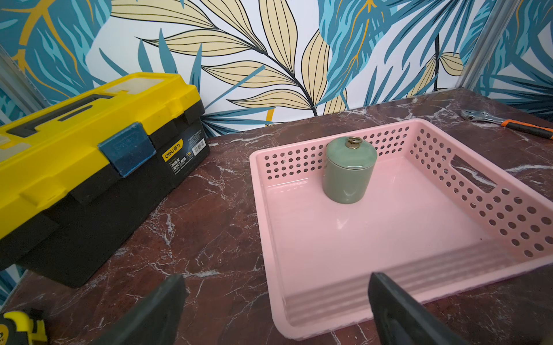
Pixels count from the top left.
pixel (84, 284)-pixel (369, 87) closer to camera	pixel (84, 284)
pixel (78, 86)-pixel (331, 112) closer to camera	pixel (78, 86)
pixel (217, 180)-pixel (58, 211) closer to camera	pixel (58, 211)
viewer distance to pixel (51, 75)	42 centimeters
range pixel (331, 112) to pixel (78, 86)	66 centimeters
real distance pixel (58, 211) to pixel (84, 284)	13 centimeters
